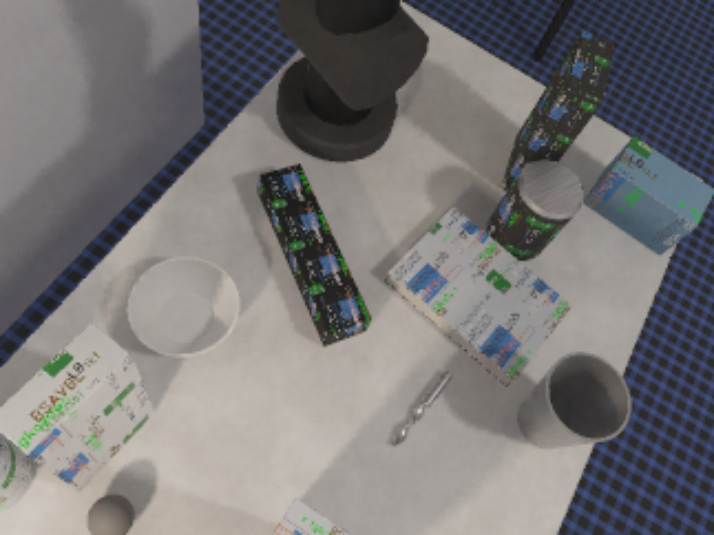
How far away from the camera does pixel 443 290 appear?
0.749 metres

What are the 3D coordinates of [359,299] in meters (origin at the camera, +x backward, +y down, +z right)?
(-0.711, 0.032, 0.004)

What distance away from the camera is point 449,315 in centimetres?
73.8

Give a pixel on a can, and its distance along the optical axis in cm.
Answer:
[536,208], 71.0 cm

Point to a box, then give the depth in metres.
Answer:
(78, 407), 0.491 metres

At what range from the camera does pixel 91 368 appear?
50.1cm

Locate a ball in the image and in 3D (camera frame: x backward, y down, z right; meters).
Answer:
[111,518], at (-0.593, 0.209, -0.203)

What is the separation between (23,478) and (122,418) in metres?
0.099

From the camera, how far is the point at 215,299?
0.719 m

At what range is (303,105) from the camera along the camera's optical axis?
0.808 metres

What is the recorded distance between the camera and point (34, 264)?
1238 mm

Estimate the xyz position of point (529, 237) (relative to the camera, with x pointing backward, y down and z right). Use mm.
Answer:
(-752, -33, 190)

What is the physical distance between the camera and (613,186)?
0.806m

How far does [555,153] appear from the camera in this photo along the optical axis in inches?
29.79
